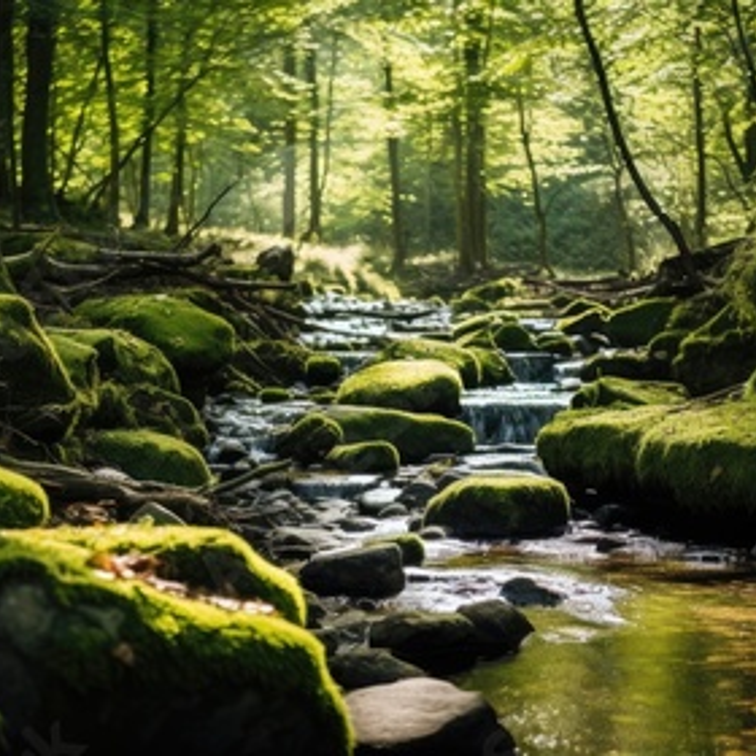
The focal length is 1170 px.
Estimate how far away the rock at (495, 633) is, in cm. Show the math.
Endpoints: (480, 601), (508, 654)
Physical size ≈ 30.2 cm
Size in pixels = √((508 - 480)² + (654 - 601)²) = 60 px
Distance = focal length × physical size / size in pixels = 1170 × 30.2 / 60 = 588.9 cm
